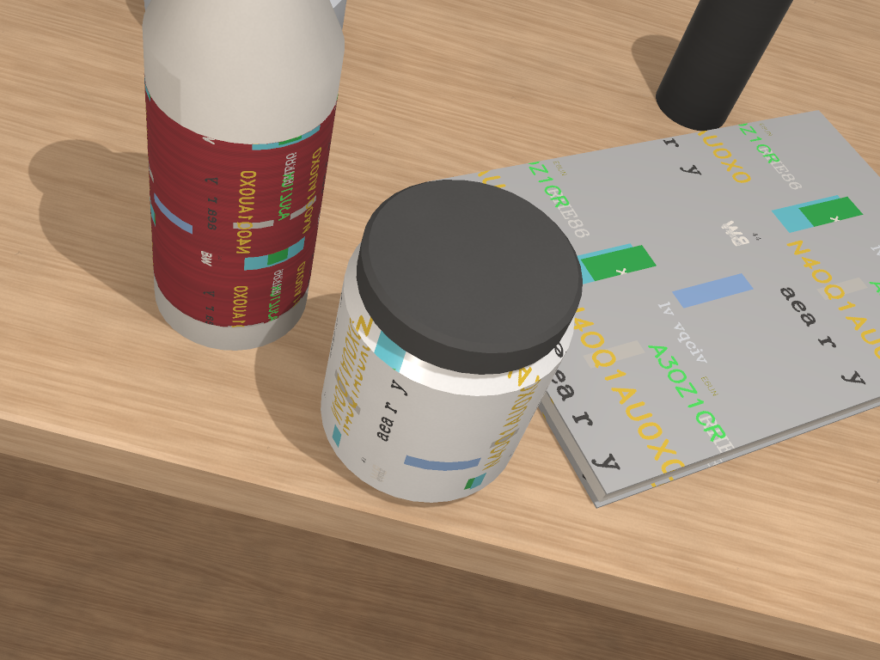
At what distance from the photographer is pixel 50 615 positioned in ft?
2.975

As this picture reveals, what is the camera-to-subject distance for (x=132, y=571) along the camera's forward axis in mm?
947

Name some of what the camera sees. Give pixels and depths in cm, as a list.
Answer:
- book [710, 296]: 43.0 cm

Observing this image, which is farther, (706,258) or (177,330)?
(706,258)

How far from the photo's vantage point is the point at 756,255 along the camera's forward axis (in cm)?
45.2

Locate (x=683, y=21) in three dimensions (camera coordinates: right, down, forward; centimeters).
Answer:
(14.6, -18.5, 58.2)

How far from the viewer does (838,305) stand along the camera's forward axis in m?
0.443

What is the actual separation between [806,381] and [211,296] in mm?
247

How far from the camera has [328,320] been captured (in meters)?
0.394

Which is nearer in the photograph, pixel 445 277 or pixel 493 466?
pixel 445 277

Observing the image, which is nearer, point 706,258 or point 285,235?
point 285,235

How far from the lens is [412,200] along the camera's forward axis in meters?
0.309

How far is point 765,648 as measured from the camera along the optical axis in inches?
40.71

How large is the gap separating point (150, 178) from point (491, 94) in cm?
22.5

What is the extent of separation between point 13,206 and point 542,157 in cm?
24.3

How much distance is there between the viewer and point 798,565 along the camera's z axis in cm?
36.9

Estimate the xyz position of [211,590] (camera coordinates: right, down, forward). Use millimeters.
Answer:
(-224, 256, 951)

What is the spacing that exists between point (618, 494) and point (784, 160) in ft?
0.745
